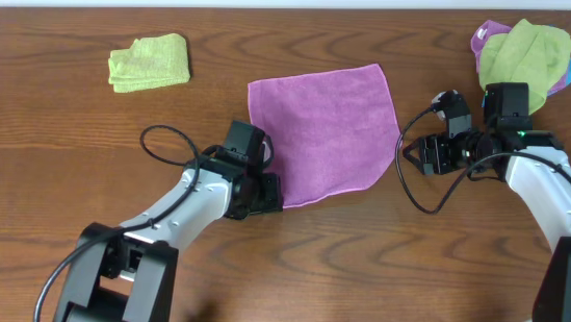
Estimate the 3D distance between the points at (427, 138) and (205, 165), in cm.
36.2
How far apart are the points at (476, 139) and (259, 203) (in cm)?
36.4
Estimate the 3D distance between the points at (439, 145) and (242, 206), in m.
0.332
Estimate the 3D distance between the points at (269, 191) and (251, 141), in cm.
12.3
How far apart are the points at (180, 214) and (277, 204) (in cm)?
29.0
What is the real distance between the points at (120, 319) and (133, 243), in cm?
7.2
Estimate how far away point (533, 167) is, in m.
0.567
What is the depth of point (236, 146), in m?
0.707
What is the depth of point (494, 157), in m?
0.634
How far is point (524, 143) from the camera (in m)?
0.607
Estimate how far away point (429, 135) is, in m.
0.777
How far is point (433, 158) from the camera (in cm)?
78.6
